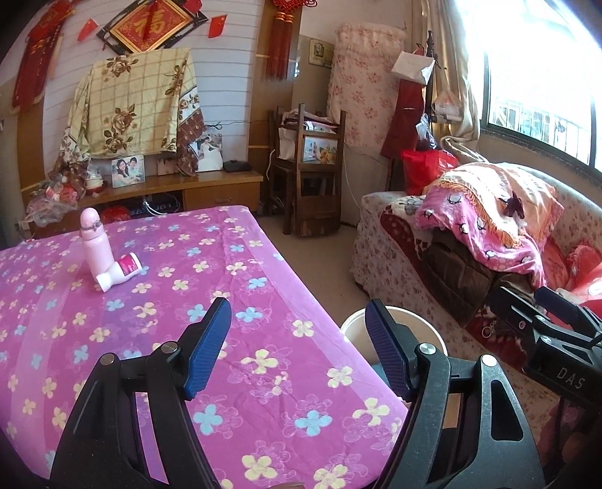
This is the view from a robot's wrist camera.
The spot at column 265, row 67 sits 1400 millimeters from the camera.
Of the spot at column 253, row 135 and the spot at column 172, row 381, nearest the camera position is the spot at column 172, row 381.
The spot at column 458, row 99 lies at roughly 1047 millimeters from the camera.
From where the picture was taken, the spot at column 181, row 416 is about 45 millimeters away.
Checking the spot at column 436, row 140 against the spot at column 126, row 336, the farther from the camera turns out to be the spot at column 436, row 140.
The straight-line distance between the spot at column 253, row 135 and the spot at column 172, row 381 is 1856 millimeters.
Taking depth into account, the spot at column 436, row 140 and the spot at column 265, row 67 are 1369 millimeters apart.
